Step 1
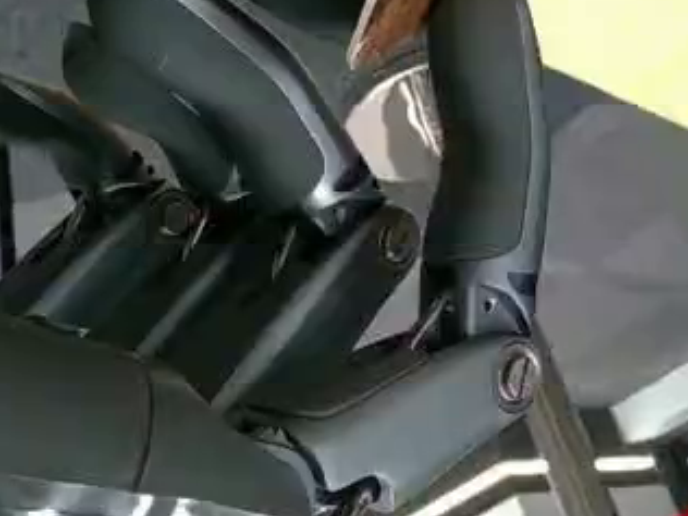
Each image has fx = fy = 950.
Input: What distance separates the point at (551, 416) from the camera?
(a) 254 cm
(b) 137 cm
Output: b
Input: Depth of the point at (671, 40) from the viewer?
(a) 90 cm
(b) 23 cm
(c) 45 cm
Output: c
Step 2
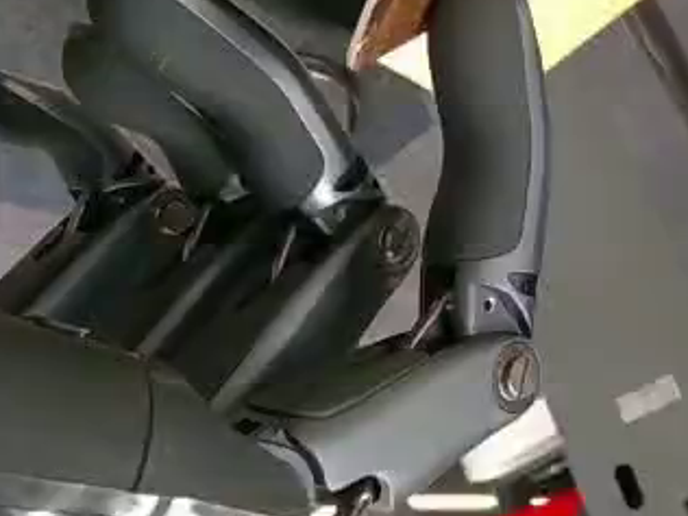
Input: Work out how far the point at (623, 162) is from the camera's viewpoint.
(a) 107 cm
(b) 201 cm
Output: a
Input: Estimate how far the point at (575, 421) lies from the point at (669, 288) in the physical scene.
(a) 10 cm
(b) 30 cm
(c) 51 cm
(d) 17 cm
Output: d
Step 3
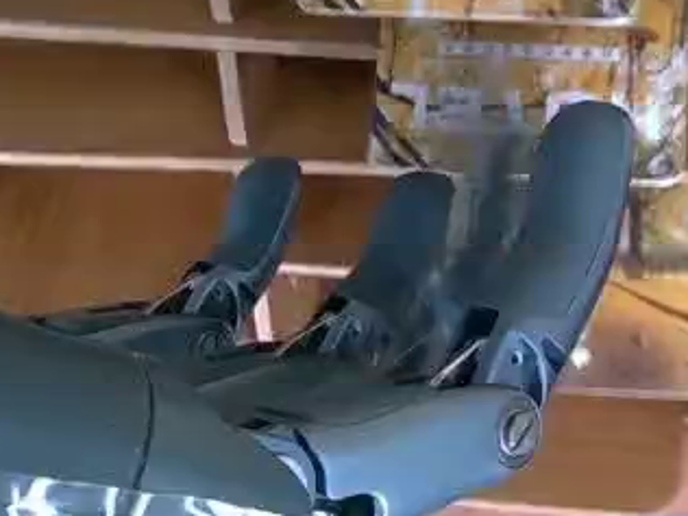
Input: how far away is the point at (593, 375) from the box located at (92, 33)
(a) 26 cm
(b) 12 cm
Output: b
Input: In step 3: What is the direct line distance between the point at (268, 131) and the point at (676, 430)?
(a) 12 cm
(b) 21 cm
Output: a
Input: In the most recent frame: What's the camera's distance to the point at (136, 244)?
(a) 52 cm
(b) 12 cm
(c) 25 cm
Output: c
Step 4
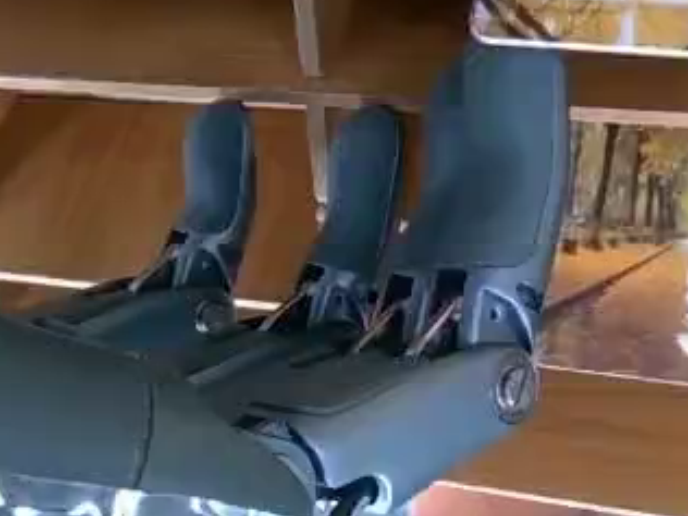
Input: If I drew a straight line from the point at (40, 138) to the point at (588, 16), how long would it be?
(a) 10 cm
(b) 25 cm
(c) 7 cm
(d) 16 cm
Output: d
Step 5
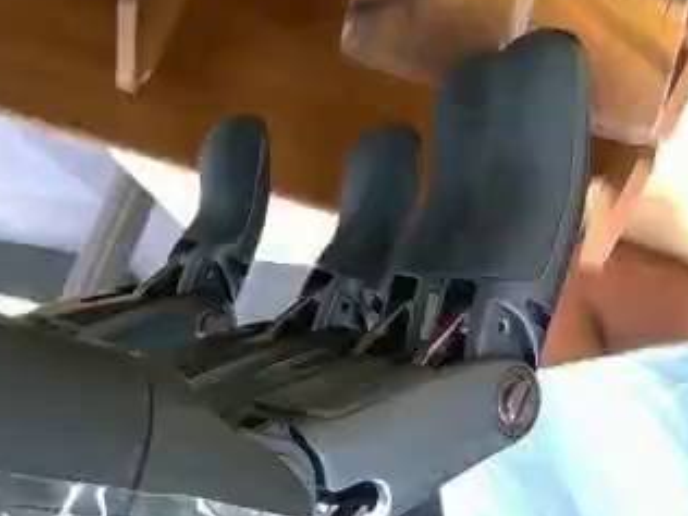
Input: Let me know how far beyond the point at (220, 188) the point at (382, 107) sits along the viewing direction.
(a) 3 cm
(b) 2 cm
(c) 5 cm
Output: c
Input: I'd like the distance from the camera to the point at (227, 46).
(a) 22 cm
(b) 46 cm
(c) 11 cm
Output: a
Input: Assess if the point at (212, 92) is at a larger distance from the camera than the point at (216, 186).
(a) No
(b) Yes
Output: b
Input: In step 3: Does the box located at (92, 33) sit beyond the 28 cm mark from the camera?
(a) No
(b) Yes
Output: a
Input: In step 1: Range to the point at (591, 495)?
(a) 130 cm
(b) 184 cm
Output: a
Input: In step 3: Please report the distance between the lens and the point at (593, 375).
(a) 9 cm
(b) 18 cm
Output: b
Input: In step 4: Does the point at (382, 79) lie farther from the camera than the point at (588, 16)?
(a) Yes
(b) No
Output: a
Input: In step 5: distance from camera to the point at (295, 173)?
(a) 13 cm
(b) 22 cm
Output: b
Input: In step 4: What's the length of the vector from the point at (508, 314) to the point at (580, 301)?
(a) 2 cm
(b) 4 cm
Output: b
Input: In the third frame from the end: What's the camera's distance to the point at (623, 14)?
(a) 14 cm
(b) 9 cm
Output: a
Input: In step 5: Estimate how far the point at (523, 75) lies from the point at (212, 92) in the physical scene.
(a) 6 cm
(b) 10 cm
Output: b
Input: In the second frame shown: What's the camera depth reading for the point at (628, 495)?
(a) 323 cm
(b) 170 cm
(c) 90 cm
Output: c
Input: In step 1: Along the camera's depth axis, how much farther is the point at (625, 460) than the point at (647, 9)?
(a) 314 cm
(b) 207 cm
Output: a
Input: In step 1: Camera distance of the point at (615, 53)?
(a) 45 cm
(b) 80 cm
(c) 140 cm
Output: a
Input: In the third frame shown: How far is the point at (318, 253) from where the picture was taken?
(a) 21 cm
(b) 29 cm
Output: a
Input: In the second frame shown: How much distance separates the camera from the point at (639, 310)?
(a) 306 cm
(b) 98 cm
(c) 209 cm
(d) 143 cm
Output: b
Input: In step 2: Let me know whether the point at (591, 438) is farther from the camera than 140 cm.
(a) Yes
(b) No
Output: b
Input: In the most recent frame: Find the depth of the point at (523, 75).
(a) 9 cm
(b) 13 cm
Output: b
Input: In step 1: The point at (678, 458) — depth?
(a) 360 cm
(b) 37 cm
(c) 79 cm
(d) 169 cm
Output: a
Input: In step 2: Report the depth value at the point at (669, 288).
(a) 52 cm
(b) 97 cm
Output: b
